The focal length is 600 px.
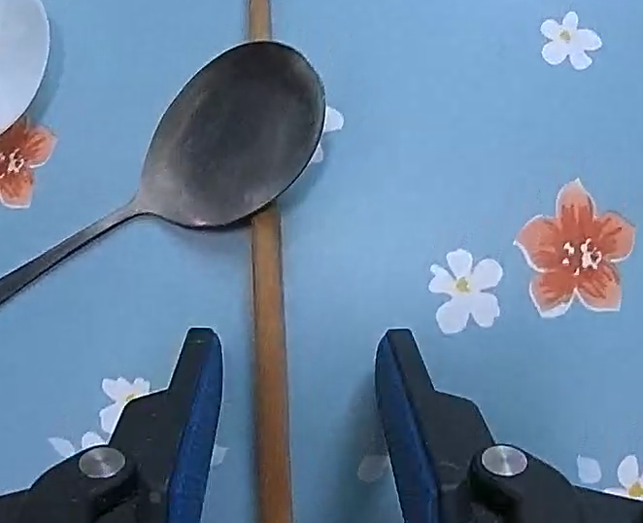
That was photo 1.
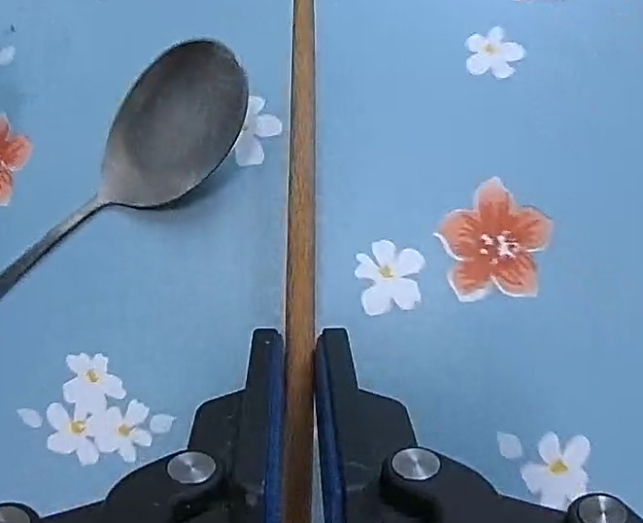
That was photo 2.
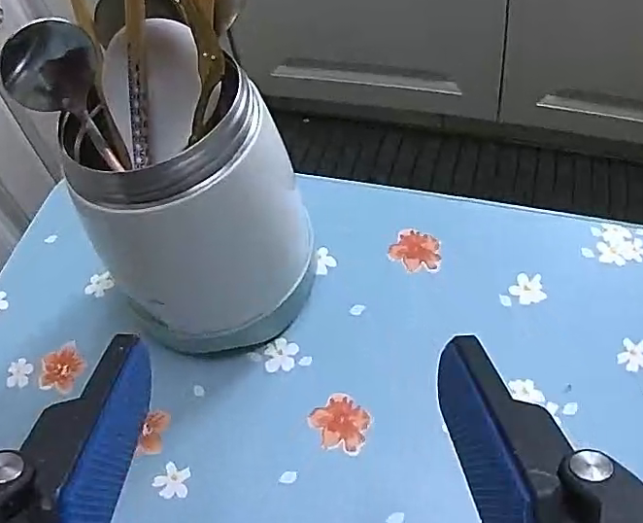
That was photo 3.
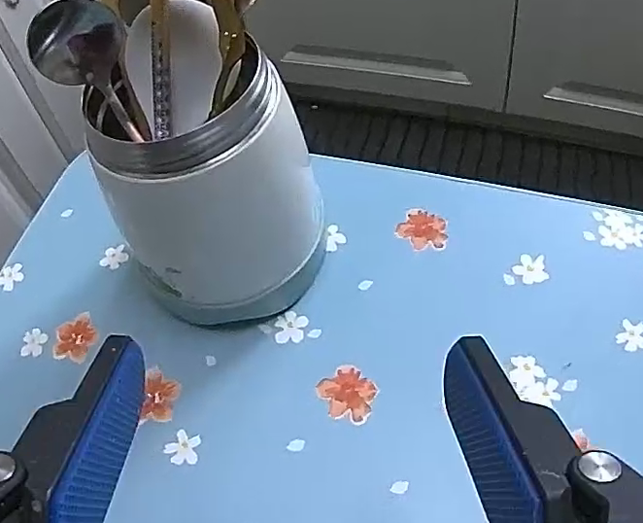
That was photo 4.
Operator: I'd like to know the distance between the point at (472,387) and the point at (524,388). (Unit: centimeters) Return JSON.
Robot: {"answer_cm": 19.1}
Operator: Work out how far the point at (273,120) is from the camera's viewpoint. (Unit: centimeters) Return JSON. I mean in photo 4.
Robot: {"answer_cm": 23.9}
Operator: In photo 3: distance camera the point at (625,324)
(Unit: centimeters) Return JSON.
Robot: {"answer_cm": 28.5}
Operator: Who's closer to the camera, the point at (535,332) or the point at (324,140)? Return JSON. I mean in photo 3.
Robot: {"answer": "point at (535,332)"}
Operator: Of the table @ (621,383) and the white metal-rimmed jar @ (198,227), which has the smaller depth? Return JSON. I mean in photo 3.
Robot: {"answer": "white metal-rimmed jar"}
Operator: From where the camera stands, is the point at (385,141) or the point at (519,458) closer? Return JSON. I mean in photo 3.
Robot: {"answer": "point at (519,458)"}
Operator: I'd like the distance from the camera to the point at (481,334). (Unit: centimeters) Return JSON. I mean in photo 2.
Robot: {"answer_cm": 14.6}
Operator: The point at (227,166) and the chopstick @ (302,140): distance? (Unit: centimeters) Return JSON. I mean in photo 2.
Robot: {"answer_cm": 2.8}
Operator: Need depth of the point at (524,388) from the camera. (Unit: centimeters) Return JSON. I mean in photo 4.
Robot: {"answer_cm": 27.9}
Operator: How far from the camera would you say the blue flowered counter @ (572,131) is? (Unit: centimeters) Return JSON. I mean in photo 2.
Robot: {"answer_cm": 15.6}
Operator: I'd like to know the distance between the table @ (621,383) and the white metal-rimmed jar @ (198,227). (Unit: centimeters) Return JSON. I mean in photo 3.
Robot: {"answer_cm": 21.4}
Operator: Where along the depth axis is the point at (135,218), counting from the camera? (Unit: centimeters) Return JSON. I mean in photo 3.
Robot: {"answer_cm": 21.8}
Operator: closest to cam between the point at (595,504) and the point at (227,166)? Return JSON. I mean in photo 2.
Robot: {"answer": "point at (595,504)"}
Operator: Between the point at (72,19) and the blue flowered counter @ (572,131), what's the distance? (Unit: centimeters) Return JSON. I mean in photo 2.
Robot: {"answer_cm": 16.2}
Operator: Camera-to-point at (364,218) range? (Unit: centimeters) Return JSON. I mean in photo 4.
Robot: {"answer_cm": 34.4}
